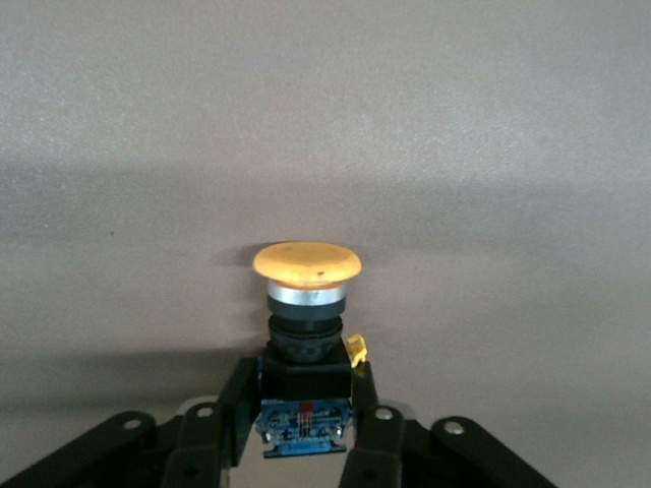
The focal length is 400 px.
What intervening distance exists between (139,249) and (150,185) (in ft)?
0.082

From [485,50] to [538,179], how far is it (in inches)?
2.40

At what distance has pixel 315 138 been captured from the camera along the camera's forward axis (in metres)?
0.156

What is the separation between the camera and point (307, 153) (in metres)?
0.156

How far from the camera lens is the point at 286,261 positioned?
0.448ft

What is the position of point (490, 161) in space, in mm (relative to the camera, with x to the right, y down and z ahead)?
(71, -38, 171)

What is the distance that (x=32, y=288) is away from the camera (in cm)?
14.7

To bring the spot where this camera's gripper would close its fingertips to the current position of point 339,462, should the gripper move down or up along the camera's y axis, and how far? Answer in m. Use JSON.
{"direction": "down", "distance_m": 0.039}

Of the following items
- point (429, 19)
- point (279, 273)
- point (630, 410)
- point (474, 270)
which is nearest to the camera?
point (279, 273)

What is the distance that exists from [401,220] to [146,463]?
12.4 cm

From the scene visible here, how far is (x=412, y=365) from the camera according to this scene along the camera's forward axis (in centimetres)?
18.3

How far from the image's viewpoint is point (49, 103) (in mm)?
137

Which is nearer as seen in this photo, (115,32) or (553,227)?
(115,32)

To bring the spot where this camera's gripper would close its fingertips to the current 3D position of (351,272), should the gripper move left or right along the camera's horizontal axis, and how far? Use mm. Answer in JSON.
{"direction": "right", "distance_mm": 18}

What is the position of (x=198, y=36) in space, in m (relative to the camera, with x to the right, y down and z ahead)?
(-0.047, -0.077, 0.141)

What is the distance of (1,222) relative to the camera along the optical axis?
0.141 m

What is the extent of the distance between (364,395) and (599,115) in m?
0.162

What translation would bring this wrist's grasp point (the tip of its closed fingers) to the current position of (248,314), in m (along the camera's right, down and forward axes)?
(-0.023, -0.035, 0.000)

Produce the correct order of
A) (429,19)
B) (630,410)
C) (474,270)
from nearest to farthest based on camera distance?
(429,19)
(474,270)
(630,410)

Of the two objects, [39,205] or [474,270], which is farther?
[474,270]

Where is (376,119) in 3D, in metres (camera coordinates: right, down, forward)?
(0.019, -0.052, 0.159)

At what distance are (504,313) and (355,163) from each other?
0.102 m

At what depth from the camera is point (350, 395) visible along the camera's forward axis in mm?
142

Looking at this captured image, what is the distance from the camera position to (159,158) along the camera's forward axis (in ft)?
0.481

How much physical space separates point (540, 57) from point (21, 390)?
0.825 ft

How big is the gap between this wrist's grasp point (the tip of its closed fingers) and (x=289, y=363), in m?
0.033

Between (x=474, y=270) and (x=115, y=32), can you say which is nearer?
(x=115, y=32)
